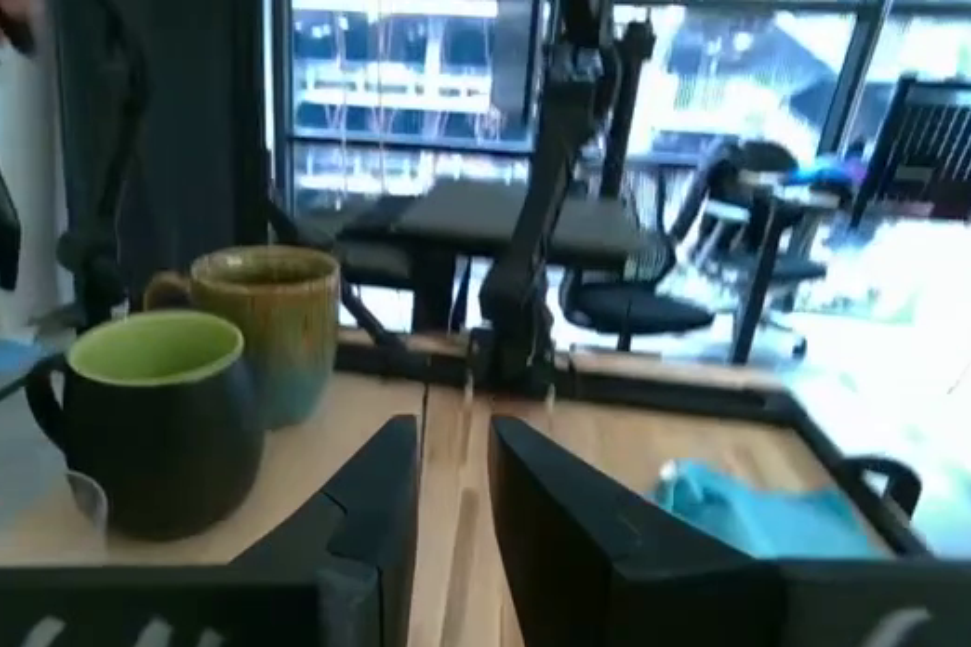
For alignment with the green mug located at <159, 419>, is a left correction of the hand required? -> yes
How far past the fingertips, in the pointing direction, is the brown mug located at <266, 318>? I need it in cm. -> 26.3 cm forward.
So is the brown mug located at <266, 318> left of the fingers, or right of them? -> Left, judging by the image.
